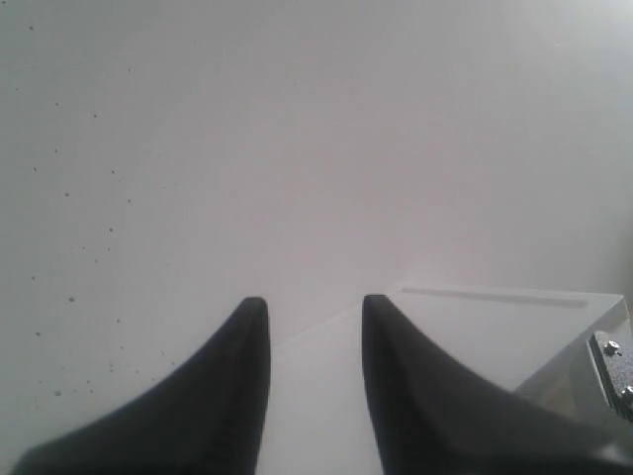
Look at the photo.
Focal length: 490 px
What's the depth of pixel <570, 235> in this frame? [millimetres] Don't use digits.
eight hundred one millimetres
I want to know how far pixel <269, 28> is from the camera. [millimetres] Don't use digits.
four hundred sixty-three millimetres
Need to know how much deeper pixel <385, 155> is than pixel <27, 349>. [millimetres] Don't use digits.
two hundred six millimetres
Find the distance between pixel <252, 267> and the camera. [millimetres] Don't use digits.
four hundred sixty-two millimetres
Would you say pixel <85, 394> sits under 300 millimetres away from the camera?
no
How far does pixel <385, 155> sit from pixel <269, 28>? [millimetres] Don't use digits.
one hundred ninety-one millimetres
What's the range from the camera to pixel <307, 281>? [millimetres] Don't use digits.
five hundred three millimetres
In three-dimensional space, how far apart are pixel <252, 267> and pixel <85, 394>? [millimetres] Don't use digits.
one hundred sixty-nine millimetres
